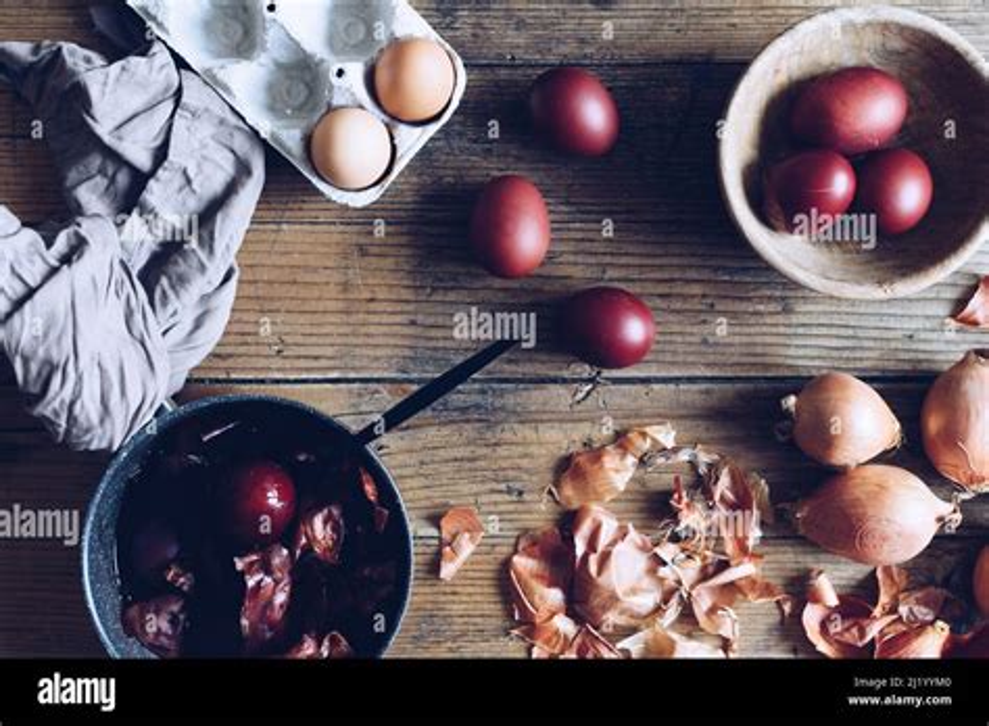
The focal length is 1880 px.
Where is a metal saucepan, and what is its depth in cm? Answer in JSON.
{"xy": [278, 416], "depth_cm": 99.7}
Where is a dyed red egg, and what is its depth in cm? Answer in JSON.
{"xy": [850, 111], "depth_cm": 98.3}
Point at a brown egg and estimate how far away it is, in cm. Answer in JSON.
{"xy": [414, 80], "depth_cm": 99.8}
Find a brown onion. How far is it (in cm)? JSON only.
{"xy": [875, 516], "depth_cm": 100.8}
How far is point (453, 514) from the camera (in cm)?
104.6
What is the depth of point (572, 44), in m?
1.05
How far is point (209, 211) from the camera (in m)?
1.03
